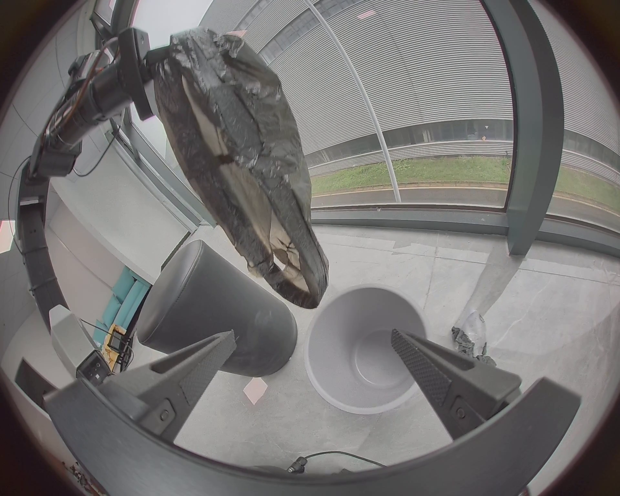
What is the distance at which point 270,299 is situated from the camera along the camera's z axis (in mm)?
491

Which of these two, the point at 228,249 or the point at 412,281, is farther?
the point at 228,249

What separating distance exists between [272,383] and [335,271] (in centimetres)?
48.1

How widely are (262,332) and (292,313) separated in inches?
8.24

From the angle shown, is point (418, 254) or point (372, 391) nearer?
point (372, 391)

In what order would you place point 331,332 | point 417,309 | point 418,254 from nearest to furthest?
1. point 417,309
2. point 331,332
3. point 418,254

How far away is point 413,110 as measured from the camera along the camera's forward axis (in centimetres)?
35.7

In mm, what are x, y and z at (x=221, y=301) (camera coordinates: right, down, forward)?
(-195, 118, 335)

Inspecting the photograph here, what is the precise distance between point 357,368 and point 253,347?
0.294m

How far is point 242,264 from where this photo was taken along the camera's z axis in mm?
1099

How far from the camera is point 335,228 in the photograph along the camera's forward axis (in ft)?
2.606

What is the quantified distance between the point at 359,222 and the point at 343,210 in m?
0.122

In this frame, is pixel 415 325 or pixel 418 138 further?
pixel 418 138

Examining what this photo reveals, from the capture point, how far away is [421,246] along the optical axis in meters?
0.502

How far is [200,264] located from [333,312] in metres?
0.287

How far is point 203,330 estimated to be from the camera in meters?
0.308

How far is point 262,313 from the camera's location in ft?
1.432

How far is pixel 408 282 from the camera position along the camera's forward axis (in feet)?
1.522

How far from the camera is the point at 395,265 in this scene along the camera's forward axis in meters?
0.520

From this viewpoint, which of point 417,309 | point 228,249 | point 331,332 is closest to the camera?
point 417,309

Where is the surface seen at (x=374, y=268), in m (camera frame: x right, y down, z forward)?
(0.225, 0.072, 0.557)

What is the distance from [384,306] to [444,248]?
325 mm

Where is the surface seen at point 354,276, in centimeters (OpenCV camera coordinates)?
(16.1, 10.0, 58.4)
